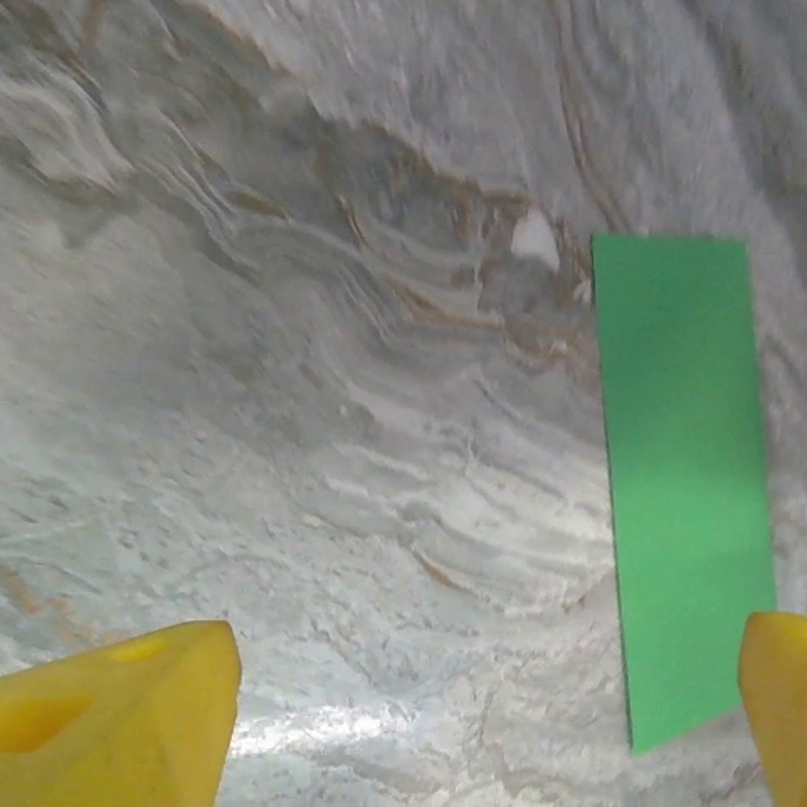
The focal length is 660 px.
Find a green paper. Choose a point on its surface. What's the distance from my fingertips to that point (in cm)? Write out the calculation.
Where the fingertips would meet: at (484, 652), depth ~ 9.3 cm
Green paper: at (671, 295), depth ~ 26.5 cm
Forward = object depth - fingertip depth = 26.5 - 9.3 = 17.2 cm
Right of the fingertips ~ 7.7 cm
Down from the fingertips ~ -7.9 cm
Distance = sqrt(forward**2 + right**2 + down**2) = sqrt(17.2**2 + 7.7**2 + (-7.9)**2) = 20.4 cm
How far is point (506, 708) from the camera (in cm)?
21.6
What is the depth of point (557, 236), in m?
0.23
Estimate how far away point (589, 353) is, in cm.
23.7
